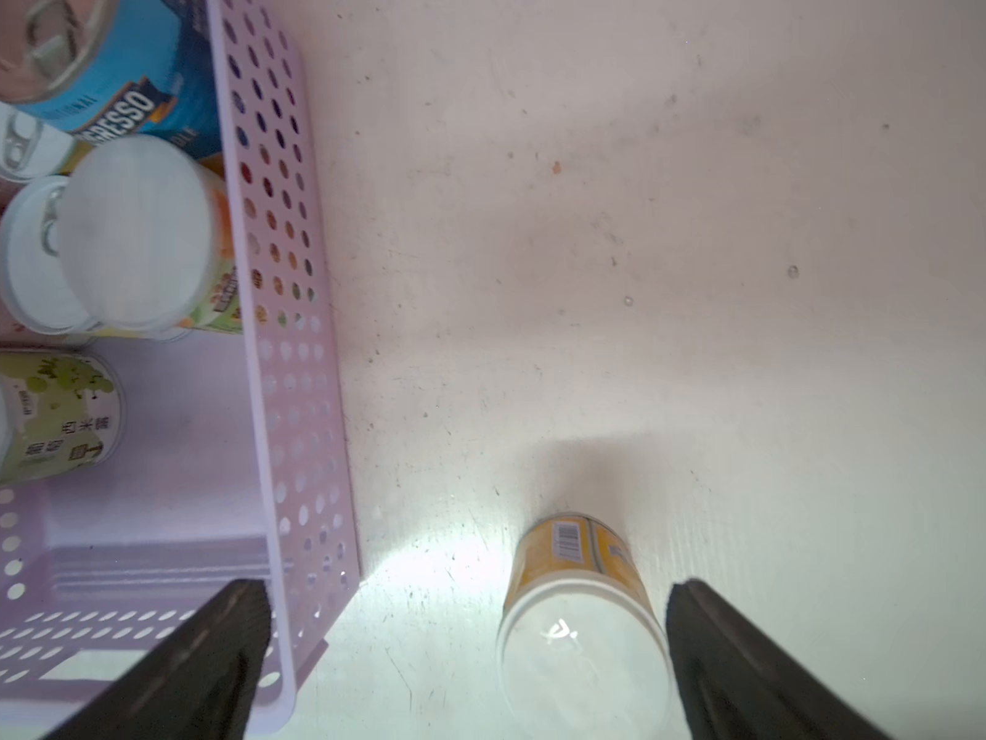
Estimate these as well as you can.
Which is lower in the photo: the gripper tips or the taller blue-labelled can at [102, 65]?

In the photo, the gripper tips appear lower than the taller blue-labelled can at [102, 65].

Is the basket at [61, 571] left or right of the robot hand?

Left, I think.

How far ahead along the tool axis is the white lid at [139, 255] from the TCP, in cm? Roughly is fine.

11 centimetres forward.

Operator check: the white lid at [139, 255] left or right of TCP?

Left, I think.

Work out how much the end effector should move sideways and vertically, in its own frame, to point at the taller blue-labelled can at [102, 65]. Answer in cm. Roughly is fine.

Go 14 centimetres left and 11 centimetres up.

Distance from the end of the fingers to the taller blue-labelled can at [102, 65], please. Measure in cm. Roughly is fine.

About 22 centimetres.

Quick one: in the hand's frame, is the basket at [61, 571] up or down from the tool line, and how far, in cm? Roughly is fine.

The gripper should go 16 centimetres down.

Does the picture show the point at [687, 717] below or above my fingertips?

In the picture, the point at [687, 717] is below the fingertips.

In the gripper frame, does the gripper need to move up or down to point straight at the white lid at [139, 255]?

Move up.

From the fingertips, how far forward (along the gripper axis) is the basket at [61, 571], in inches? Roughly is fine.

5 inches from the fingertips.

